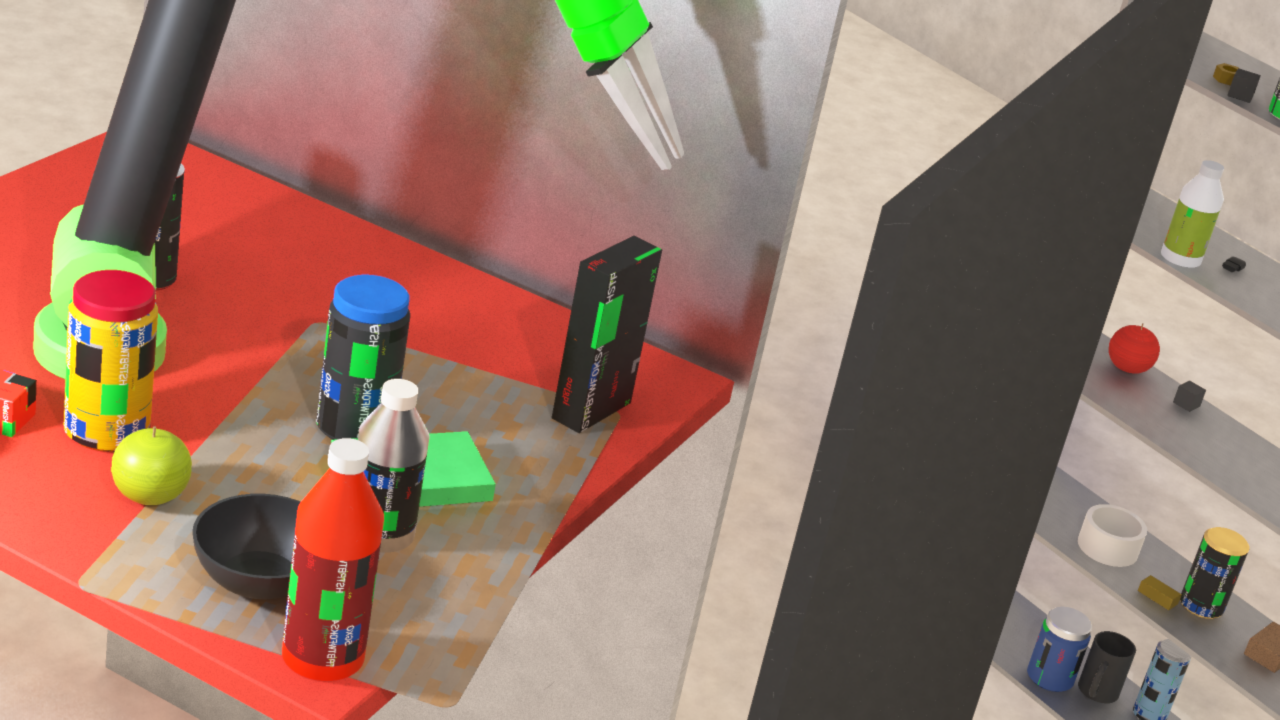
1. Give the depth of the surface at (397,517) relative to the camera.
1.81m.
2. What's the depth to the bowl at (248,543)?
1.79m.
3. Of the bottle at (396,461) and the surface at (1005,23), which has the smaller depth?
The bottle at (396,461).
